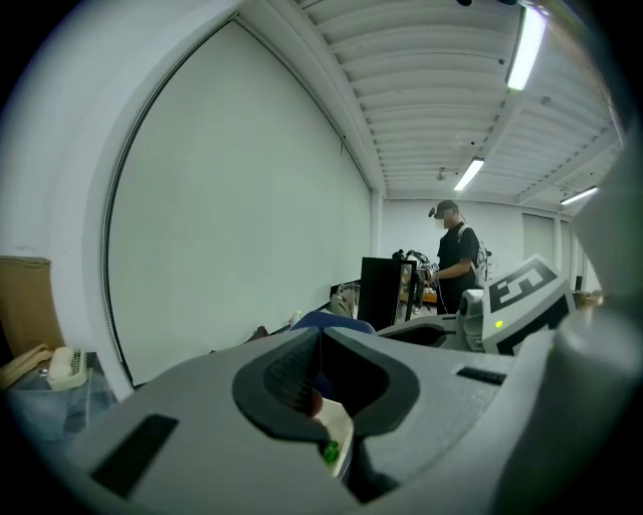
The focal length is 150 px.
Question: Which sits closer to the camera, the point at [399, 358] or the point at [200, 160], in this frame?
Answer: The point at [399, 358]

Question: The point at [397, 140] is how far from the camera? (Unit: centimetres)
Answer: 204.4 centimeters

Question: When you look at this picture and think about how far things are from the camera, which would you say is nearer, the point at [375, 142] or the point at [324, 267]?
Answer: The point at [324, 267]

